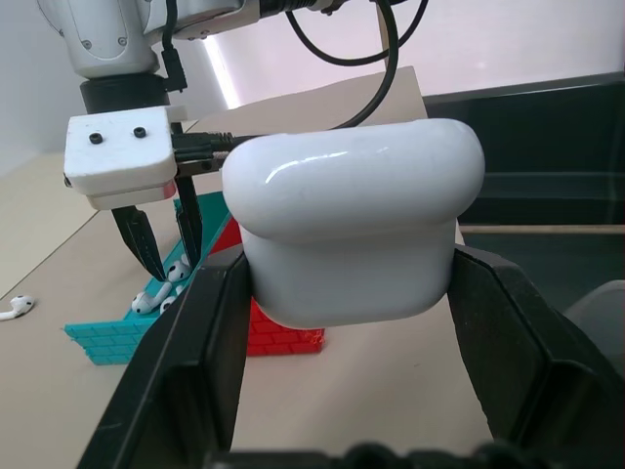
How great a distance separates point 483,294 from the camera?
7.8cm

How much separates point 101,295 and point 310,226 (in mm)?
276

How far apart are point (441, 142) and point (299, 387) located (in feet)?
0.478

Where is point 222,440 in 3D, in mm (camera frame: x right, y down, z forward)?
(-16, 37, 69)

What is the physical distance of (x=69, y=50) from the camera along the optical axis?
0.206 meters

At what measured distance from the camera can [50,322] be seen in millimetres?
281

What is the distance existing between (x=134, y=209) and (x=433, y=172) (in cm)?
21.7

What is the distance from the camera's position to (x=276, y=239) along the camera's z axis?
0.077 metres

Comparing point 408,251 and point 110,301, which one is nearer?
point 408,251

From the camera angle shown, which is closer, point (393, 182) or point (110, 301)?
point (393, 182)

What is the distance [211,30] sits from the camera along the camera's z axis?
246 mm

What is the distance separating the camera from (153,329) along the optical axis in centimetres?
6.5

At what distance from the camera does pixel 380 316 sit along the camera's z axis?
0.301 feet

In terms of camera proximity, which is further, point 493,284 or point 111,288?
point 111,288

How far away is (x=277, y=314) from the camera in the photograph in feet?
0.296

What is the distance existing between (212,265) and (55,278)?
32.8cm

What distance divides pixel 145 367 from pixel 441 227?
0.064m

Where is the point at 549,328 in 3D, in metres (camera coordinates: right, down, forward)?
(0.039, 0.015, 0.063)

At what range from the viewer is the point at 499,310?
71 millimetres

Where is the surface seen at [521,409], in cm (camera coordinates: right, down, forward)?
(3.6, 3.0, 6.5)
